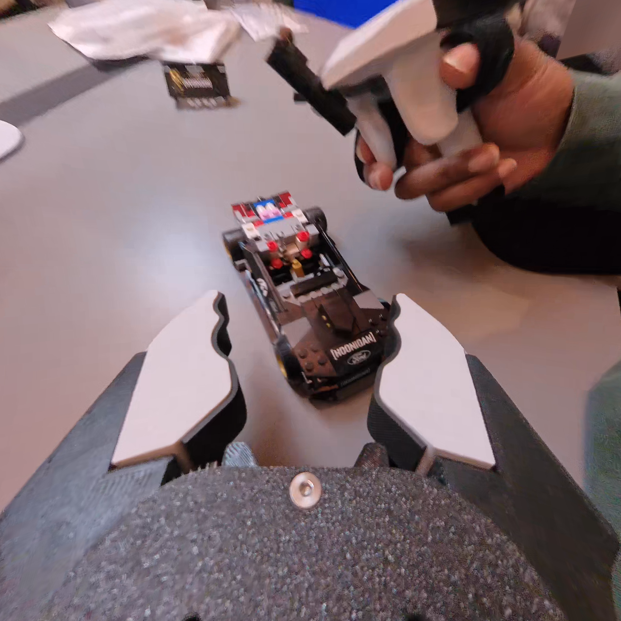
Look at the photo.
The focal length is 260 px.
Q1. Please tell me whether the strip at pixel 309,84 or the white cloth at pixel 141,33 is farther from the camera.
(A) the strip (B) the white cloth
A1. B

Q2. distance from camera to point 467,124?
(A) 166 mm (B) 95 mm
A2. A

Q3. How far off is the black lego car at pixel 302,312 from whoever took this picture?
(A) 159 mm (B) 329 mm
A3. A

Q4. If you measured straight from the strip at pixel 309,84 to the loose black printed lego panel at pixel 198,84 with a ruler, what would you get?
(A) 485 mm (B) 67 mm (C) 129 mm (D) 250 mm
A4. D

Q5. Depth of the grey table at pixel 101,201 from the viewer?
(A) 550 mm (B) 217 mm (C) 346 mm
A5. B

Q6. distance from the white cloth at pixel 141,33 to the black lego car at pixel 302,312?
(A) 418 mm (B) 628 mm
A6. A

